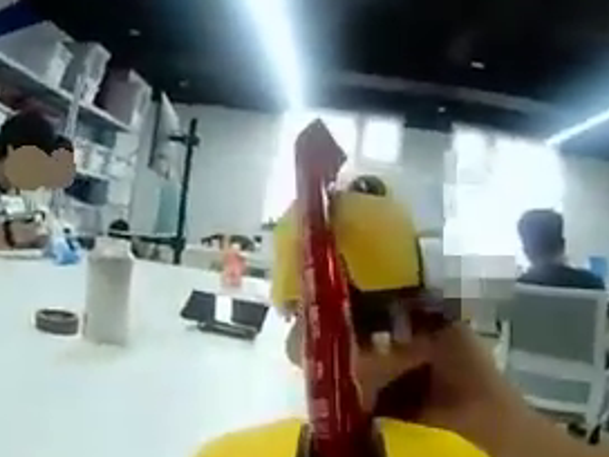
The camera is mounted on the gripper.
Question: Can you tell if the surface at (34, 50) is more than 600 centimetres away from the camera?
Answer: no

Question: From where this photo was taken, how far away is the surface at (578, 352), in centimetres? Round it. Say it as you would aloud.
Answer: one hundred forty-seven centimetres

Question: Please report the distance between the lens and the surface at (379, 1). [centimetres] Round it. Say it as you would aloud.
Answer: three hundred ten centimetres

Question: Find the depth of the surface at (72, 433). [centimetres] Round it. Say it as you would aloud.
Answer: thirty-eight centimetres

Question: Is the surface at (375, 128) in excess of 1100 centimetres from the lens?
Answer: no

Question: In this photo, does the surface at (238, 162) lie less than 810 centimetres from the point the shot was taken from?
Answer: yes

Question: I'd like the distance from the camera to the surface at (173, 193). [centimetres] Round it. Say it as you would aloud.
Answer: two hundred thirty-seven centimetres

